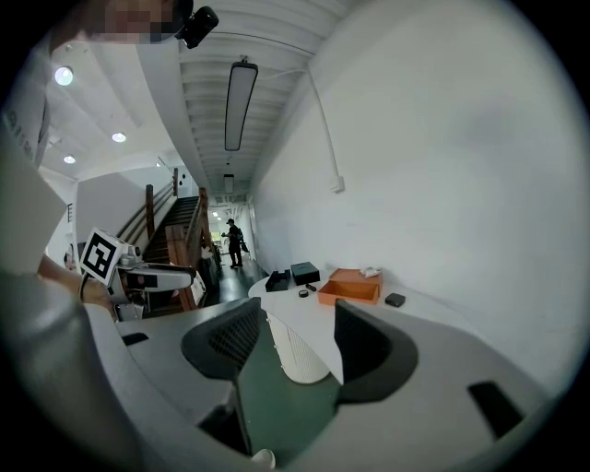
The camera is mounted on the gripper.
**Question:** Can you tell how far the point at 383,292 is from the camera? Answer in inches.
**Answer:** 21.5 inches

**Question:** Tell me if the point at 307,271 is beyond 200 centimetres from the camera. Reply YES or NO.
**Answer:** NO

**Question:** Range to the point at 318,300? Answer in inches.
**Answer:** 22.9 inches

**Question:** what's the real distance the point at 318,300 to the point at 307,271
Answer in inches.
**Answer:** 10.5 inches

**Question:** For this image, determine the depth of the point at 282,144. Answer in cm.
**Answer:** 152.2 centimetres

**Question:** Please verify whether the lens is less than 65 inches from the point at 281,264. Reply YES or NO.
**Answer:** NO

